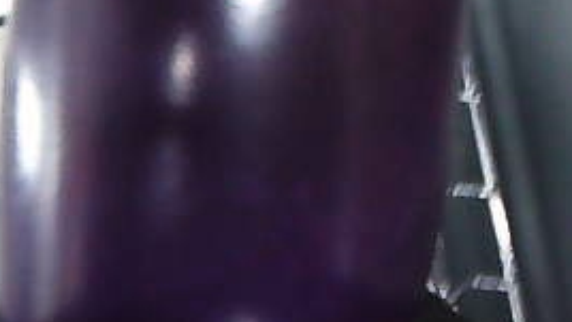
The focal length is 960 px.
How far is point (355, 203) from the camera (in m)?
0.083
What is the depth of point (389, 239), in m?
0.086
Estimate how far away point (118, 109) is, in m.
0.081
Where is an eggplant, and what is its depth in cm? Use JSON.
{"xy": [235, 101], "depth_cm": 7.9}
